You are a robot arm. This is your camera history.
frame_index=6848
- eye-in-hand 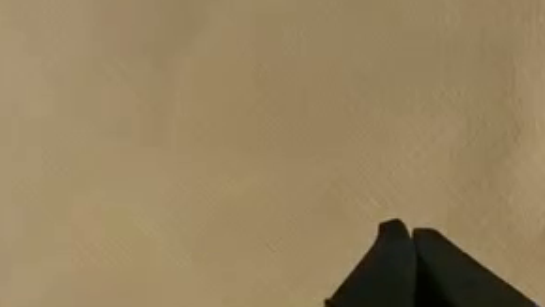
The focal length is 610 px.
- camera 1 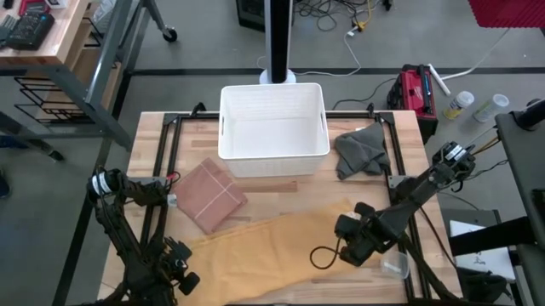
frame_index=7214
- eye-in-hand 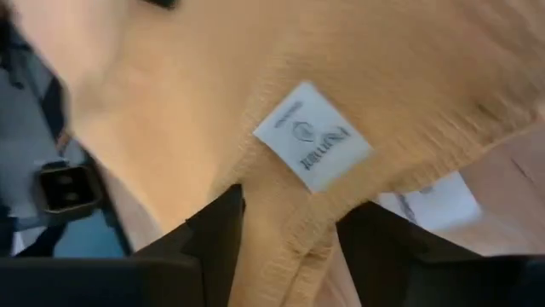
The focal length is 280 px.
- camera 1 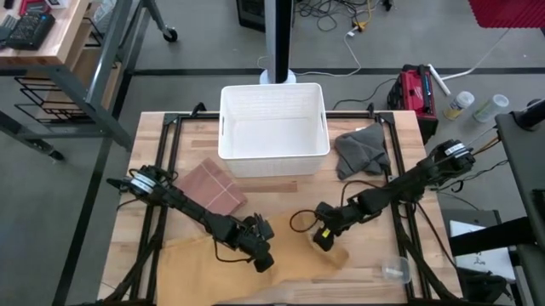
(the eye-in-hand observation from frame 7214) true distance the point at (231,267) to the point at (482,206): 0.099 m
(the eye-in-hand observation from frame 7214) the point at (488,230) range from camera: 0.108 m
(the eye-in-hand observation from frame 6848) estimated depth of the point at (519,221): 0.184 m
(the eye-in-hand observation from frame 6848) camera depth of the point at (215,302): 0.194 m
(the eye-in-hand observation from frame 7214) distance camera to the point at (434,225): 0.118 m
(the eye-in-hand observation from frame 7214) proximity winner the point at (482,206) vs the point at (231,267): The point at (231,267)
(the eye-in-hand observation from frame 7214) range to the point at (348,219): 0.091 m
